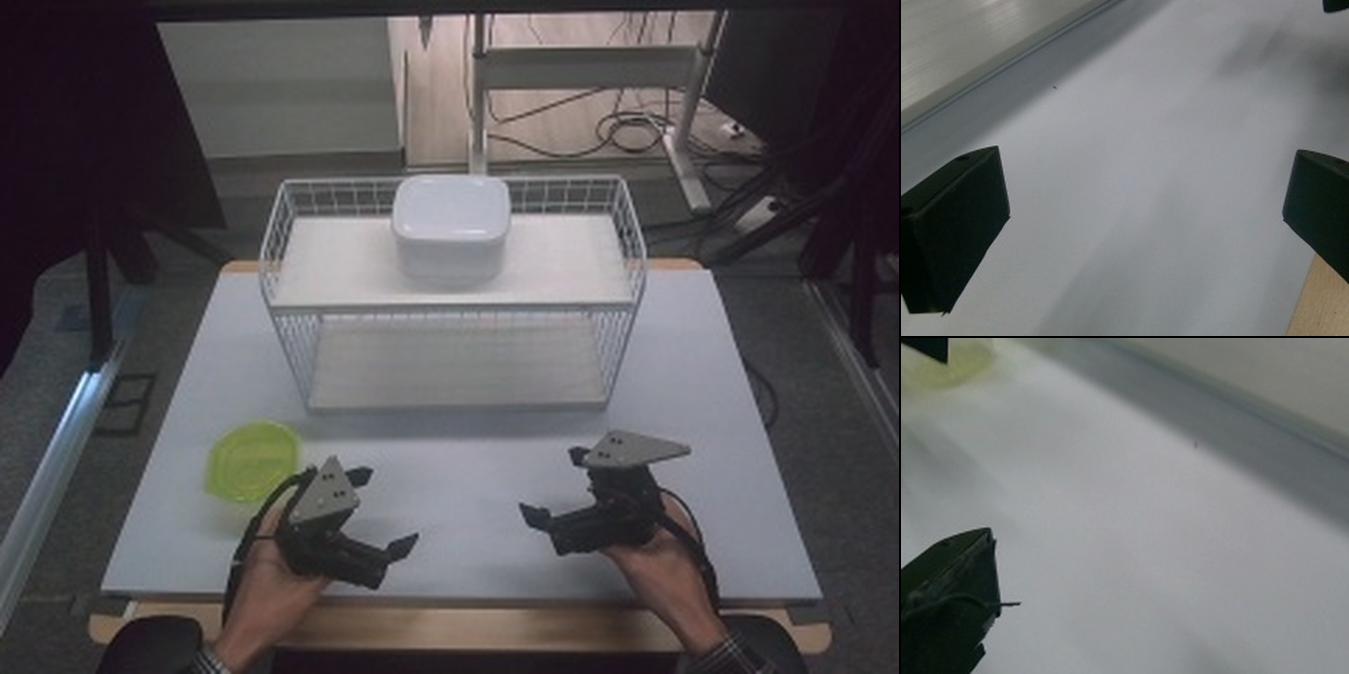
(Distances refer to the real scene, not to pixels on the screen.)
> Q: distance between the spot at column 997, row 671 and the spot at column 1086, row 456?
13.6 cm
> Hey, which is nearer the camera, the spot at column 1169, row 593 or the spot at column 1241, row 664?
the spot at column 1241, row 664
> What depth would a depth sensor at the camera report for the spot at column 997, row 671?
16.8 cm
> Which of these two is further from the camera: the spot at column 1021, row 461, the spot at column 1109, row 508?
the spot at column 1021, row 461
> How far does the spot at column 1086, row 456 lie from the point of view of this shot?
25.1 cm
> Give the depth of the spot at column 974, row 467 relative to the camera.
26.0 cm
